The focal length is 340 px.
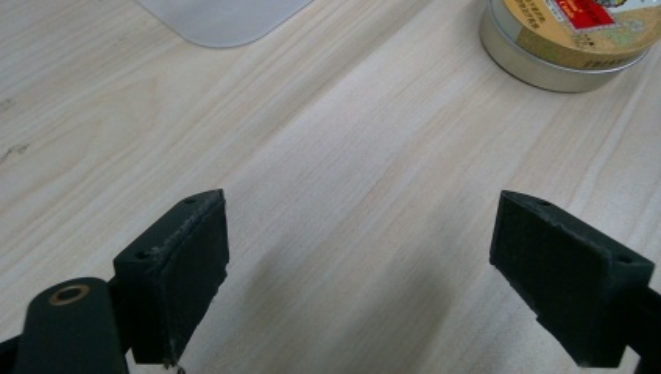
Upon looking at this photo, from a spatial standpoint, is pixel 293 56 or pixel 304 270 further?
pixel 293 56

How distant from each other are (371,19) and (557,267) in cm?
14.5

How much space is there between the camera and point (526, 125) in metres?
0.145

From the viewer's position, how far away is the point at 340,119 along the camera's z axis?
5.76 inches

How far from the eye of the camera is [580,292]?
0.067m

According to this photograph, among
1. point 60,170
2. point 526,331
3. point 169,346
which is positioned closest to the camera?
point 169,346

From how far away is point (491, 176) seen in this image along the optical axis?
0.444 ft

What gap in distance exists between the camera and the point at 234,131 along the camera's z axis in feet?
0.470

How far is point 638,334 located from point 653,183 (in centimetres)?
10.8

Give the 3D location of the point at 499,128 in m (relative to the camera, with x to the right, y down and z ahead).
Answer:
(0.072, -0.025, 0.145)

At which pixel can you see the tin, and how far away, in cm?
[568, 39], 13.4 cm

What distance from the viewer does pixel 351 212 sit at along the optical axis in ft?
0.423

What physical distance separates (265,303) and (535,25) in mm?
151

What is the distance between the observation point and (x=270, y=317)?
11.4 cm

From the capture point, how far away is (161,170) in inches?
5.36

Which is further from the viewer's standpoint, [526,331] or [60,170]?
[60,170]

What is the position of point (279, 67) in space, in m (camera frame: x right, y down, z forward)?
(-0.024, -0.056, 0.158)
